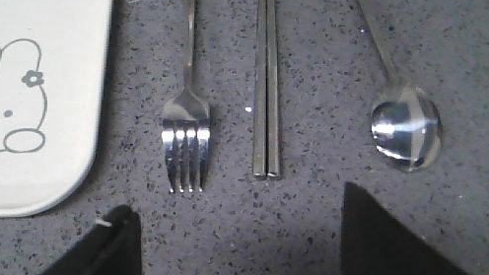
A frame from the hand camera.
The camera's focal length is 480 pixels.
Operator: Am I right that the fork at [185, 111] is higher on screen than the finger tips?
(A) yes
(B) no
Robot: A
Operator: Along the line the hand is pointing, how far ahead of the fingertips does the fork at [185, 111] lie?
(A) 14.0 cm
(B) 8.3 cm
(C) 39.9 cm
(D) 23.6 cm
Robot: A
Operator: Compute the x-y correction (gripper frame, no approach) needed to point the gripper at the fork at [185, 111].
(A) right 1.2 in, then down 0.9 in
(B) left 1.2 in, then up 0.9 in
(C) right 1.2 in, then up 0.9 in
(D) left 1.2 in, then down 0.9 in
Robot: D
